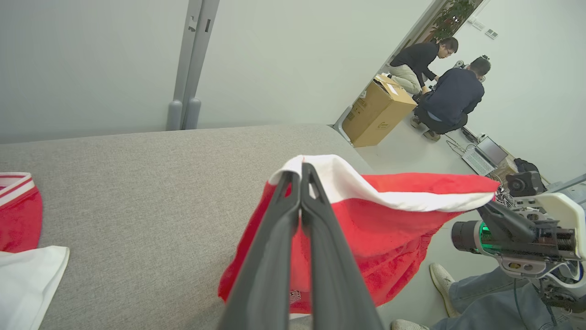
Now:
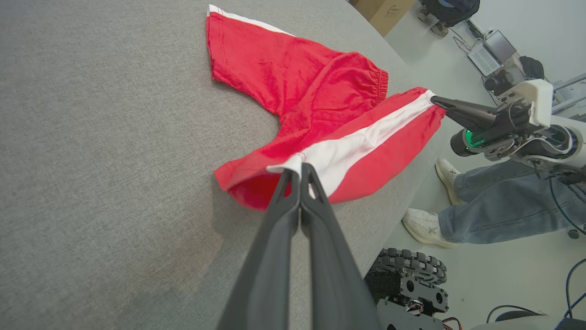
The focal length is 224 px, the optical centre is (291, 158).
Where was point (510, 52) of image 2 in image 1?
[502, 156]
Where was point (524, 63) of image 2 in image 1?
[519, 166]
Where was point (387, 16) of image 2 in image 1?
[378, 129]
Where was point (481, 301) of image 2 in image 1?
out of view
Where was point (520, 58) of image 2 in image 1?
[514, 161]
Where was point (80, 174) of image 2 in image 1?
[118, 280]
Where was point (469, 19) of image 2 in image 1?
[462, 126]
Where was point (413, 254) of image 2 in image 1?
out of view
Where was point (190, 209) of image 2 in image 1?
[182, 313]
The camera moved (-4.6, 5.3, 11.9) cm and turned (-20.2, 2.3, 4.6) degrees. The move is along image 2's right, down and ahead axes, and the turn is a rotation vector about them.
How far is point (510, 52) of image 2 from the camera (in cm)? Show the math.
Same point in image 1: (502, 156)
Lens distortion: too large to triangulate
Depth by eye ≈ 207.9 cm
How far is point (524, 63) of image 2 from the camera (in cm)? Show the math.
Same point in image 1: (519, 166)
Lens distortion: too large to triangulate
Depth by eye ≈ 225.9 cm
